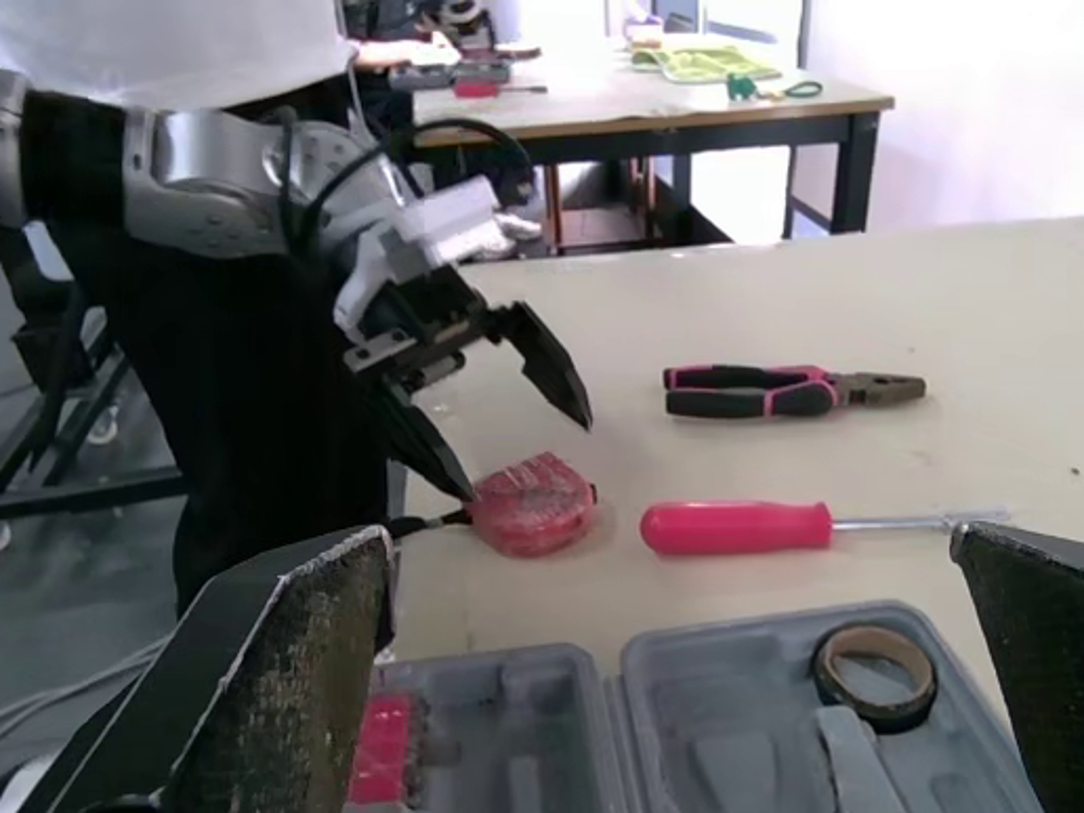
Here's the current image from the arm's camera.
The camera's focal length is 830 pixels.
(1) How far does the dark tape roll at (866,639) lie from the point of view of this shot?
Solution: ~30.4 cm
(2) For my lab report, what is the width of the dark tape roll at (866,639)?
Solution: ~4.2 cm
